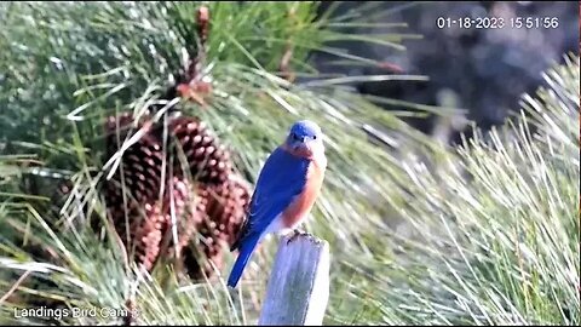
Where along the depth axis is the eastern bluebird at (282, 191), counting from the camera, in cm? 212.5
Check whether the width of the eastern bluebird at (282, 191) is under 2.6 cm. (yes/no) no
